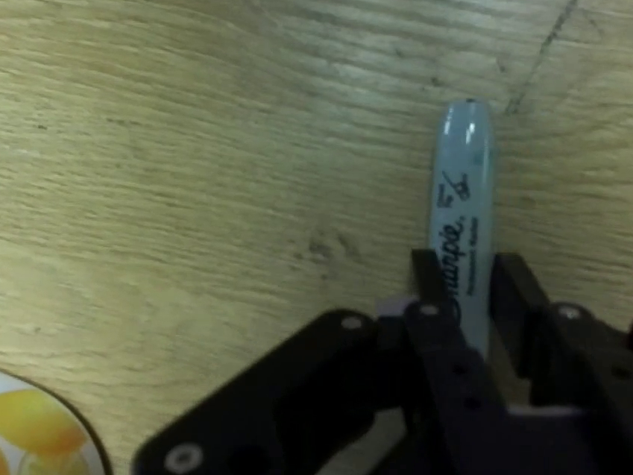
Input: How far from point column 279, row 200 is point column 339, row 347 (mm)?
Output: They're about 88 mm apart.
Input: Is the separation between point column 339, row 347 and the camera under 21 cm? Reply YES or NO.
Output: YES
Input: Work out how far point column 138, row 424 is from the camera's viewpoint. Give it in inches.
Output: Close to 8.1 in.
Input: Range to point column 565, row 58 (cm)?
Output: Depth: 17.0 cm.
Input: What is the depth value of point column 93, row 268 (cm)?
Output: It's 20.4 cm away.
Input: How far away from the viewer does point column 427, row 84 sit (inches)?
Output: Around 7.0 in.
